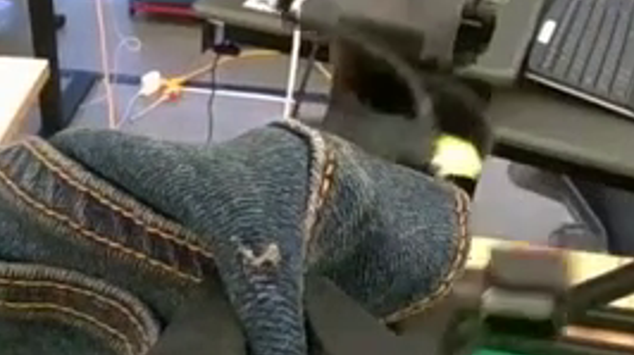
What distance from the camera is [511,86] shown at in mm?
1168

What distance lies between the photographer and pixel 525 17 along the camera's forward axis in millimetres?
1184

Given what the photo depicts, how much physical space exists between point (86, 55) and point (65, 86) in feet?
0.766

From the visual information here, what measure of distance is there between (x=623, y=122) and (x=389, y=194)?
3.499 feet

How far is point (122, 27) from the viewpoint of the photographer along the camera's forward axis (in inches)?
121.33

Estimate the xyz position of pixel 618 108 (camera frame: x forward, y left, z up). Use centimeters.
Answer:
(112.2, -39.4, 9.2)

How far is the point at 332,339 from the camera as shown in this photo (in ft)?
0.273

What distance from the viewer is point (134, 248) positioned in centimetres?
11.2

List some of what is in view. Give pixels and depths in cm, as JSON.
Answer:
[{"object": "stitched waistband", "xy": [96, 220], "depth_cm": 11.3}]

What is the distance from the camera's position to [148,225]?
0.362 feet

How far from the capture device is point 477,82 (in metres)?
1.073

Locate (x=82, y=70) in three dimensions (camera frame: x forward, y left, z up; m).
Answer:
(2.789, 0.880, 0.402)

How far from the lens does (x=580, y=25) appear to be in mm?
1282

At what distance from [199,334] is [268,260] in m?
0.018
